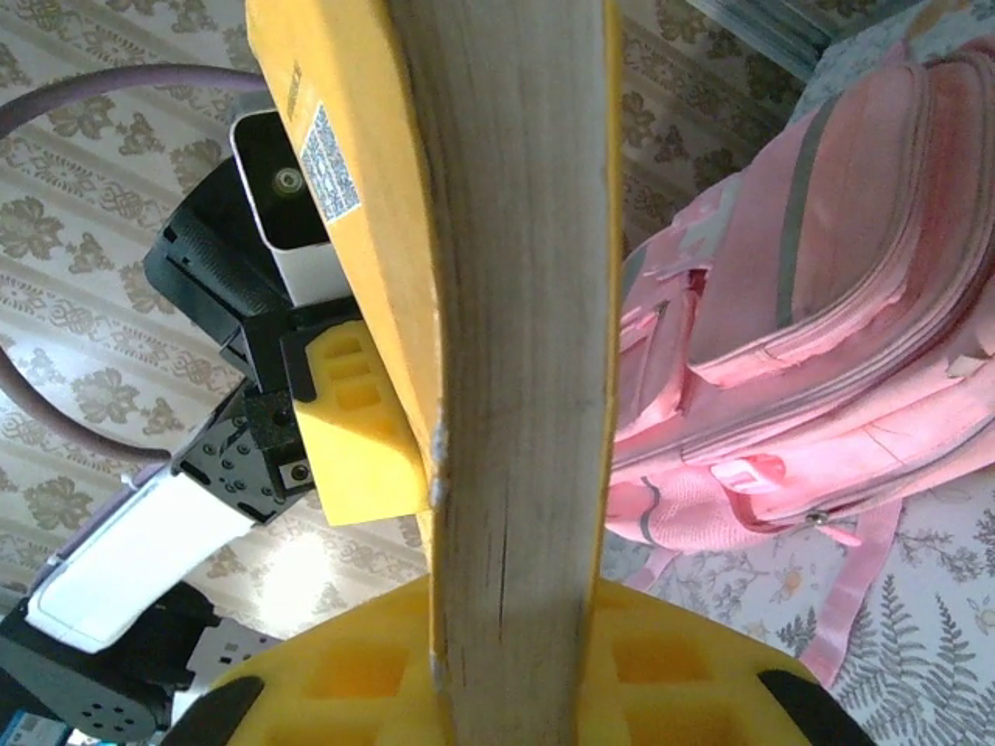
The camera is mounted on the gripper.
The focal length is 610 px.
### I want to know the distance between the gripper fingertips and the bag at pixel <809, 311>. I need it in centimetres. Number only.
27.7

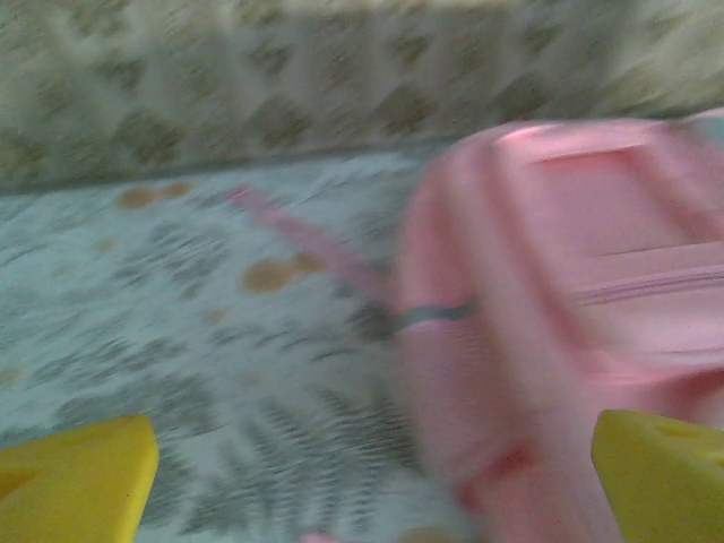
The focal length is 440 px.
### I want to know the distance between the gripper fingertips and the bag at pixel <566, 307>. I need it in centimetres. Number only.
12.5

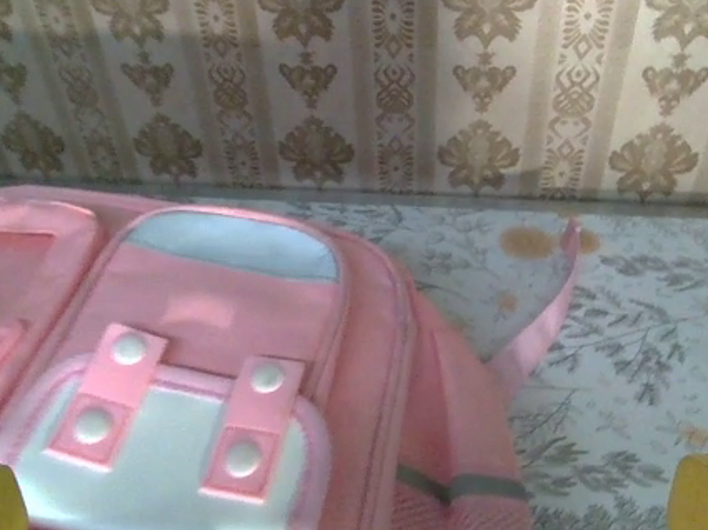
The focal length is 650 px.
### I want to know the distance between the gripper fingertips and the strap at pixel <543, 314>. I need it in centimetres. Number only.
34.6

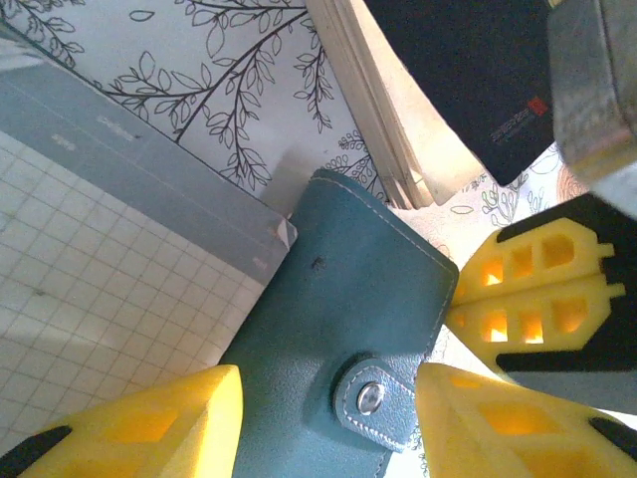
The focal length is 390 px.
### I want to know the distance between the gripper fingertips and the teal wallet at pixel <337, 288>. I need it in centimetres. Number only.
2.5

